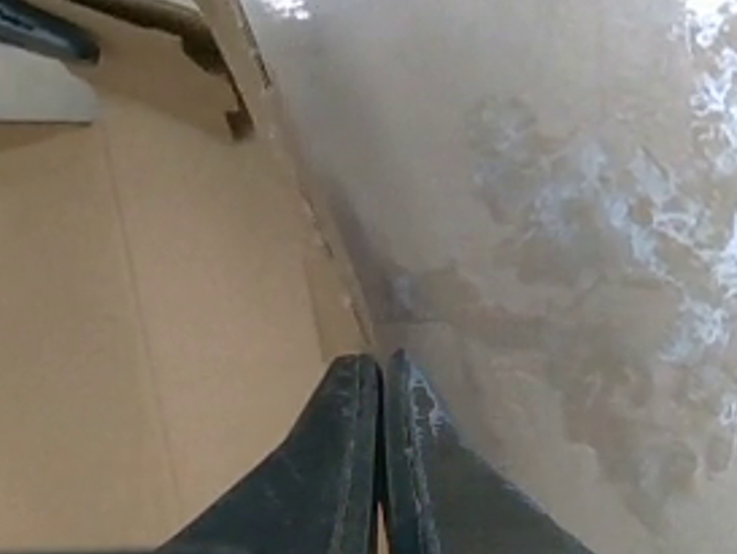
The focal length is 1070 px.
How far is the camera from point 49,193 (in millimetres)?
319

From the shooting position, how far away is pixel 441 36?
0.32 m

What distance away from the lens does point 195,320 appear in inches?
12.24

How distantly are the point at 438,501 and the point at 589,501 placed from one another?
226 mm

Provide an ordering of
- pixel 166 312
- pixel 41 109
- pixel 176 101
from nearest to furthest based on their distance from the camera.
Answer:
pixel 176 101, pixel 166 312, pixel 41 109

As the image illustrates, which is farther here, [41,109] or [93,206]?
[41,109]

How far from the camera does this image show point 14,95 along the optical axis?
1.198 ft

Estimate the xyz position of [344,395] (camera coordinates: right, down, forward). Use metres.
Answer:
(-0.003, 0.014, 0.123)

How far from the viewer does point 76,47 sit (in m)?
0.23

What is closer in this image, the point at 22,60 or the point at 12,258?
the point at 12,258

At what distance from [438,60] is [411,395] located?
0.21 meters

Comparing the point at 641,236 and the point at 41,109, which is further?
the point at 41,109

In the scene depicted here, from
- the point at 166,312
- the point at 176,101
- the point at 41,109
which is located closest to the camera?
the point at 176,101

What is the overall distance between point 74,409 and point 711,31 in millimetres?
216

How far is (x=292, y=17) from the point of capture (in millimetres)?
334

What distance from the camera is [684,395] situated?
0.974ft

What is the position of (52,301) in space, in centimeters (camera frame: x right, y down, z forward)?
(-9.4, 0.7, 32.1)

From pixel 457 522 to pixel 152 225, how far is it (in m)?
0.24

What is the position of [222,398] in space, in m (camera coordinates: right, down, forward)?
(-0.042, 0.035, 0.310)

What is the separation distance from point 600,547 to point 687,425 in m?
0.04

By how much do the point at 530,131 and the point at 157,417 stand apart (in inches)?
5.44

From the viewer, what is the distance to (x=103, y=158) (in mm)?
315

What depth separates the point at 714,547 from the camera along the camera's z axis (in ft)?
0.96
